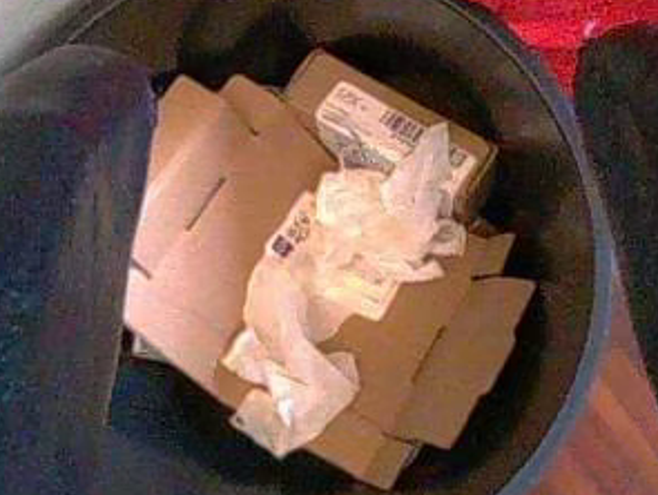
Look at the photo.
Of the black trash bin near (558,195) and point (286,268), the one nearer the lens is the black trash bin near (558,195).
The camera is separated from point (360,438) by eighteen inches.
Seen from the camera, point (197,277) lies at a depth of eighteen inches.
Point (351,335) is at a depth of eighteen inches.
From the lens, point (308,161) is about nineteen inches away.
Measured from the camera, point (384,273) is eighteen inches away.
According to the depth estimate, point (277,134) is nineteen inches from the camera.
